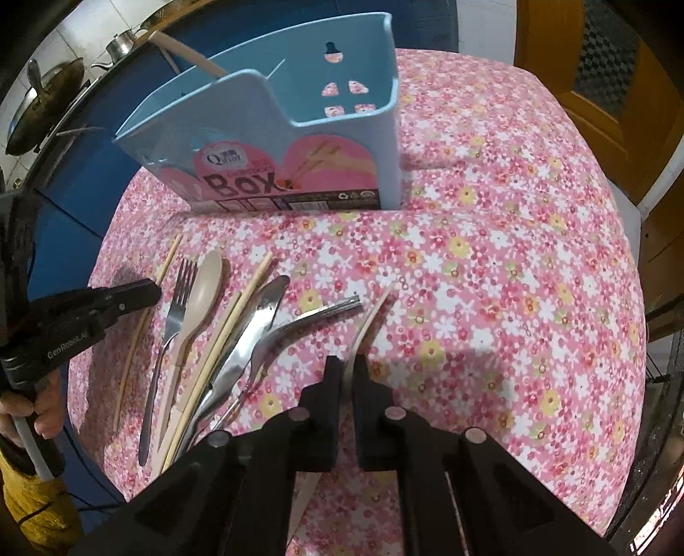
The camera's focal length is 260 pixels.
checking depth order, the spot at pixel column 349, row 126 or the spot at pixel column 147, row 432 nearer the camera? The spot at pixel column 349, row 126.
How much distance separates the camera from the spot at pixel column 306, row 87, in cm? 12.7cm.
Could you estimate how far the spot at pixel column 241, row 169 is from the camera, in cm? 13.3cm.
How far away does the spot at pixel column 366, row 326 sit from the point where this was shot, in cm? 12.9cm.
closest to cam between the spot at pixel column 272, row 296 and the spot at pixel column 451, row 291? The spot at pixel column 451, row 291.
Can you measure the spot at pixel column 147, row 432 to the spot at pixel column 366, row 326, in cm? 18.3cm.
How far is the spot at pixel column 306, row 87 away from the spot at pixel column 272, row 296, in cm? 13.6cm.
